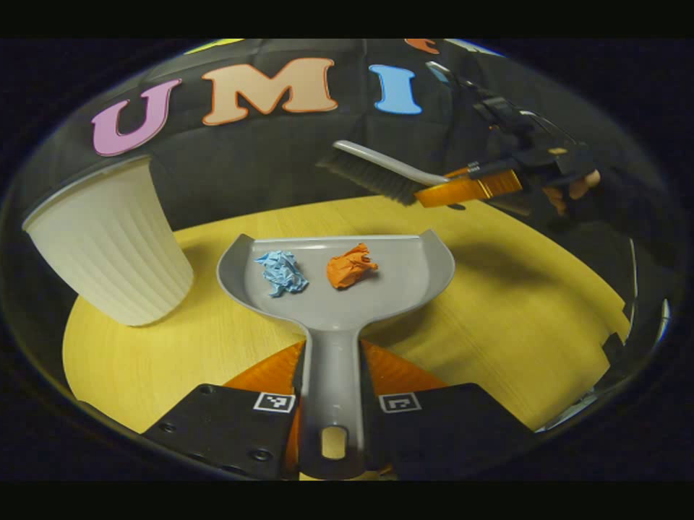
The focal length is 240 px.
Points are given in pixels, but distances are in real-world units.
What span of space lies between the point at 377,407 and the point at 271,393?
4.0 centimetres

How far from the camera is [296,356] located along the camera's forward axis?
113 mm

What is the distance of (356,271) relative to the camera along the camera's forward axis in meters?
0.199

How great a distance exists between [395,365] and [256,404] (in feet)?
0.231

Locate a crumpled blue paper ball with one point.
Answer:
(282,272)

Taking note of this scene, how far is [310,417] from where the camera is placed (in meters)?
0.081

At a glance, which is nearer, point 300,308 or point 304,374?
point 304,374

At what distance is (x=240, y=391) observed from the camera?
0.223ft

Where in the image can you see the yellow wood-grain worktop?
(526, 325)

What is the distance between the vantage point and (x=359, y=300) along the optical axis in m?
0.192

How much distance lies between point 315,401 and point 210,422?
0.057 metres

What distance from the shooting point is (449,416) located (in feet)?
0.177

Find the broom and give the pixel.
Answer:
(381, 173)

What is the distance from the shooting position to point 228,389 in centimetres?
6.8

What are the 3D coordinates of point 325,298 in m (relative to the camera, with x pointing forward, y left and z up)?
(0.196, 0.018, -0.038)

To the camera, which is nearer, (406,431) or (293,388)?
(406,431)

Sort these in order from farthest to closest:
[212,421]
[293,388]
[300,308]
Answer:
1. [300,308]
2. [293,388]
3. [212,421]

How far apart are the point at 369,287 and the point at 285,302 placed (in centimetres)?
7.6

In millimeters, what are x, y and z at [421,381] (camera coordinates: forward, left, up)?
(86, -34, -61)

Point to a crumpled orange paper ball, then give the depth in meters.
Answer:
(349, 265), 0.198 meters

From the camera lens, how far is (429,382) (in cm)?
8.5
